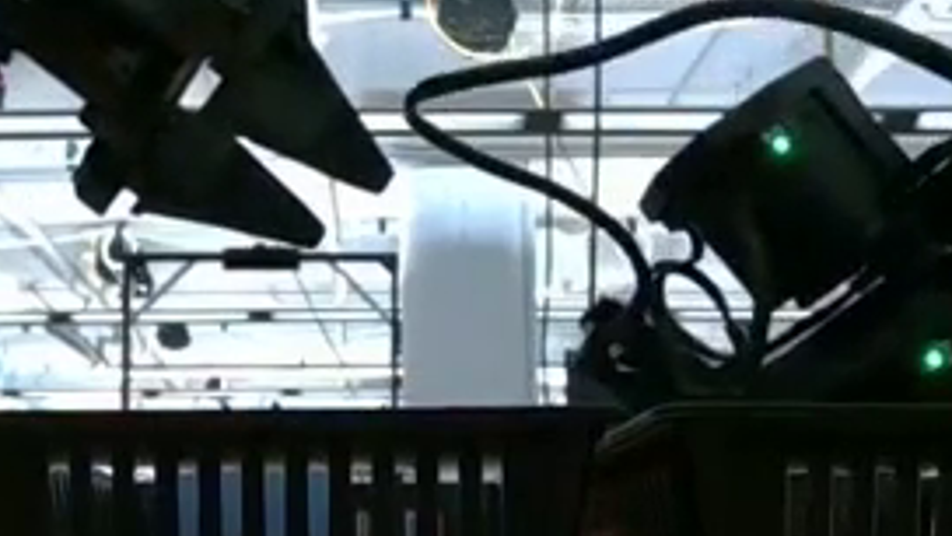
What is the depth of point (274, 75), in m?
0.398
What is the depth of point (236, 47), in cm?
37.3
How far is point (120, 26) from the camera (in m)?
0.399
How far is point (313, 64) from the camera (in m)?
0.401
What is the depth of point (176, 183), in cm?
46.6
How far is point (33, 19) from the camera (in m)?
0.400
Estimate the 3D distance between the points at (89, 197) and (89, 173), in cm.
2.3
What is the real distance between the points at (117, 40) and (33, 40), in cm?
3.2
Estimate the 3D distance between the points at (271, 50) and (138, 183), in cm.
10.7
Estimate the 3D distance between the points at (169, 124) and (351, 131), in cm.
9.8
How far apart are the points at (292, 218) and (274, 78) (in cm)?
8.7
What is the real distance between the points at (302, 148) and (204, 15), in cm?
7.0
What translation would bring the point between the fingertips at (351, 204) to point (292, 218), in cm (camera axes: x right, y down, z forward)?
-2.5, 0.1, 2.4
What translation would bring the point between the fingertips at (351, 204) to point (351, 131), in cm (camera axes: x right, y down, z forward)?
0.0, -1.8, -4.2
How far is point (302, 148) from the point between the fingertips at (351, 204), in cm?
5.5
